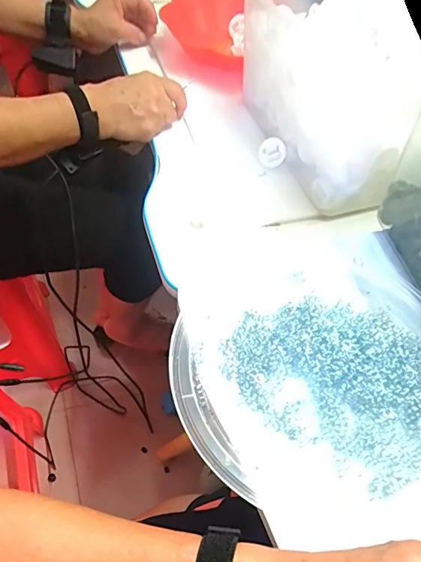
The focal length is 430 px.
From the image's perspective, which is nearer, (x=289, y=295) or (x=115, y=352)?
(x=289, y=295)

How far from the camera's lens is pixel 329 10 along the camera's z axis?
64.6 cm

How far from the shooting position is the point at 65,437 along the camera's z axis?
992mm

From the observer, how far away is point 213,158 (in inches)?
23.44

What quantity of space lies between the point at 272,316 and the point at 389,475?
152 millimetres

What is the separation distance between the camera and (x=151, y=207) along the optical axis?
0.538m

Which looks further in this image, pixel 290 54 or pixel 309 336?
pixel 290 54

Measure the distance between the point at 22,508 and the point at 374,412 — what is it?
26.0cm

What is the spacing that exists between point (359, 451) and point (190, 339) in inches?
6.06

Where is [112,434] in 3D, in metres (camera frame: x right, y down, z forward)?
(-0.242, 0.393, 0.999)

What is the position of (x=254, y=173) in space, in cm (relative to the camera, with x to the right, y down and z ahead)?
(5.4, -12.0, 58.9)

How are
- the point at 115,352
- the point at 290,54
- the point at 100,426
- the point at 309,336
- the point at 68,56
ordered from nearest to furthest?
1. the point at 309,336
2. the point at 290,54
3. the point at 68,56
4. the point at 100,426
5. the point at 115,352

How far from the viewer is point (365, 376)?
333 mm

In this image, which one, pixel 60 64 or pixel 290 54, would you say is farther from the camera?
pixel 60 64

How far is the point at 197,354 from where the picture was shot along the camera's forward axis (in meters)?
0.339

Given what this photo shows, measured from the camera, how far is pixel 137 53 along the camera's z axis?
2.524 ft

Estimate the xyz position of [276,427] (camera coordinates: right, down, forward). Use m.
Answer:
(0.050, 0.115, 0.310)

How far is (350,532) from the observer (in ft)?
0.879

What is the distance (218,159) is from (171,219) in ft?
0.380

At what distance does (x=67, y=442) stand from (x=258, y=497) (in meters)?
0.853

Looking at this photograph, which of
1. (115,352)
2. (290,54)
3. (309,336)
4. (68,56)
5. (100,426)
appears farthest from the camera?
(115,352)

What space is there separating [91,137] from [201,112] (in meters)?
0.155

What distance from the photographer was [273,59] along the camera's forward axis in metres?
0.577
